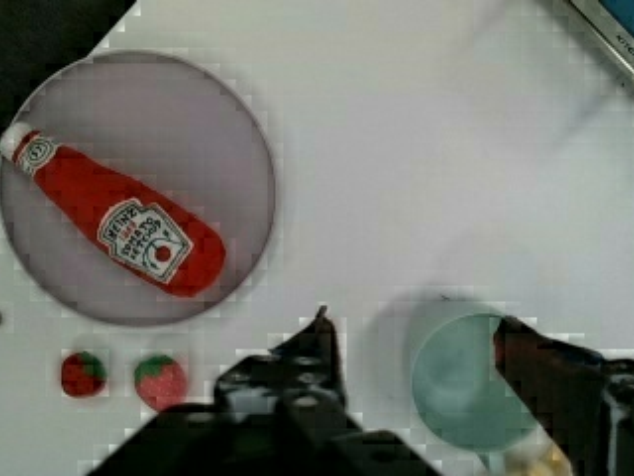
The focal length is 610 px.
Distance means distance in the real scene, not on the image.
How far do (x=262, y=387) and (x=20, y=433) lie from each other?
0.544 meters

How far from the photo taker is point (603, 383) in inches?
5.01

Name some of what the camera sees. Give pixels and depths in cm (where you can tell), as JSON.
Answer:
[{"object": "green cup", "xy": [464, 381]}, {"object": "white counter", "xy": [426, 157]}, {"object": "ketchup bottle", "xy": [119, 227], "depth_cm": 49.0}, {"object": "plate", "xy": [167, 125]}]

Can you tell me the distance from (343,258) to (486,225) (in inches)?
5.48

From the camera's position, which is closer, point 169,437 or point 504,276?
point 169,437

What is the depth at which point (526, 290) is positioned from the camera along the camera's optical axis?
0.590 m

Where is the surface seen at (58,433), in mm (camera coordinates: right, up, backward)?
(-241, -182, -567)

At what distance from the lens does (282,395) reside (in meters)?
0.111

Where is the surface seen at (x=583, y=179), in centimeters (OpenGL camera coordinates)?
(25.2, 5.5, -58.7)

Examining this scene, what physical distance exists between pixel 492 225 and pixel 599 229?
0.102 m

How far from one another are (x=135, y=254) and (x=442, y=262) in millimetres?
281

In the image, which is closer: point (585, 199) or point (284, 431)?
point (284, 431)

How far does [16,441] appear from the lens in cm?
56.5

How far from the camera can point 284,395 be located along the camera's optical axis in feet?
0.364

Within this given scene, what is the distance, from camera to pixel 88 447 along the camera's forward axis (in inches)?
22.41

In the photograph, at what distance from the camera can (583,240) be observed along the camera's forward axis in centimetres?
59.0

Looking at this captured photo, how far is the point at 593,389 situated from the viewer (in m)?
0.130
